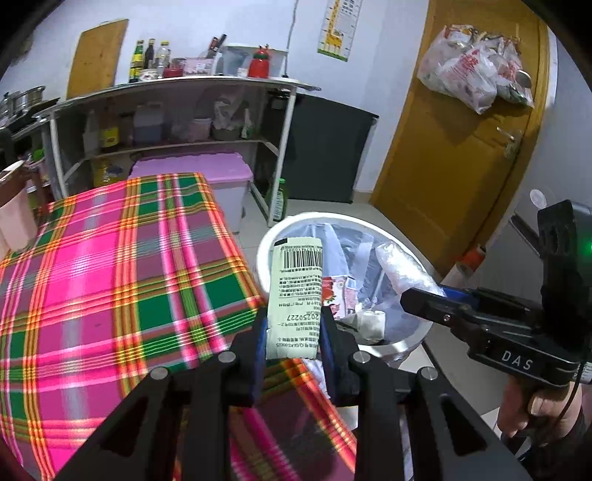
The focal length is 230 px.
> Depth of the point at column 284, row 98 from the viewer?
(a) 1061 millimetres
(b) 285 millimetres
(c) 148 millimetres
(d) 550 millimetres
a
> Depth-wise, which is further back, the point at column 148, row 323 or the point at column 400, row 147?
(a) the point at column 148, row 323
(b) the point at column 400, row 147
b
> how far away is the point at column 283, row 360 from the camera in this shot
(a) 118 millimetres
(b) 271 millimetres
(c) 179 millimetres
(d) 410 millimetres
c
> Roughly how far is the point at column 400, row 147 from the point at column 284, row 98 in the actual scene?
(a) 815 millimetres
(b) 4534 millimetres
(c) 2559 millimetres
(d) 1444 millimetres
a
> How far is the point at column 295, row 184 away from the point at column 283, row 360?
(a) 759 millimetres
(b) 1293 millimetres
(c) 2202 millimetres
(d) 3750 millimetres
b
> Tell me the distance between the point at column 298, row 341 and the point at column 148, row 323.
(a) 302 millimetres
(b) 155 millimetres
b
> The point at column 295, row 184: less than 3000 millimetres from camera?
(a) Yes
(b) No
a
